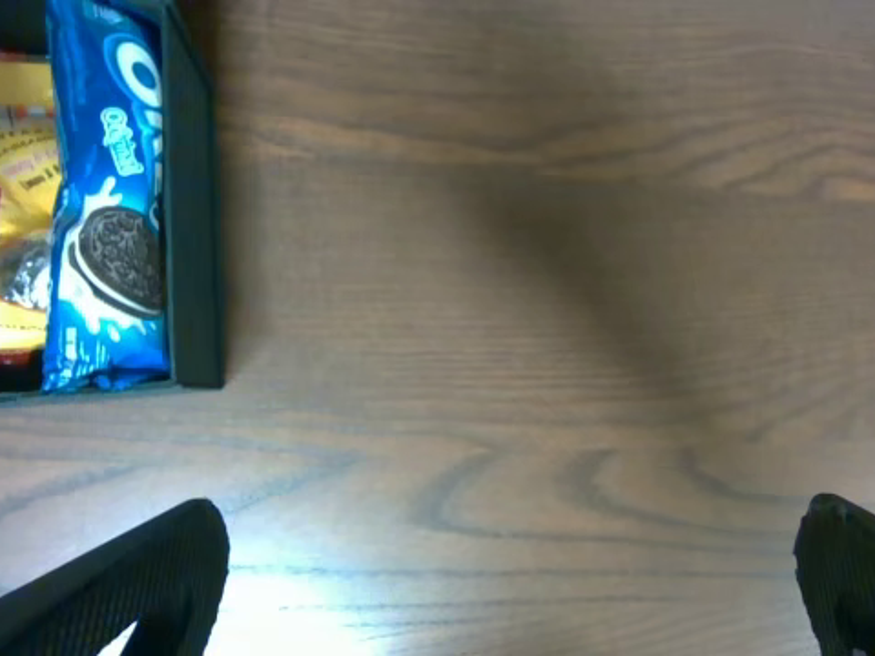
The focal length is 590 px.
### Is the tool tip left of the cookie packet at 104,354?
no

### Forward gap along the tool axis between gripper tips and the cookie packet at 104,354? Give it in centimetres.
Looks like 13.3 cm.

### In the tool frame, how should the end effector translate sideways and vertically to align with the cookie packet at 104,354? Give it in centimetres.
You'd move 15.9 cm left and 3.6 cm down.

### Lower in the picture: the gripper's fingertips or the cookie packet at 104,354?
The gripper's fingertips are lower in the picture.

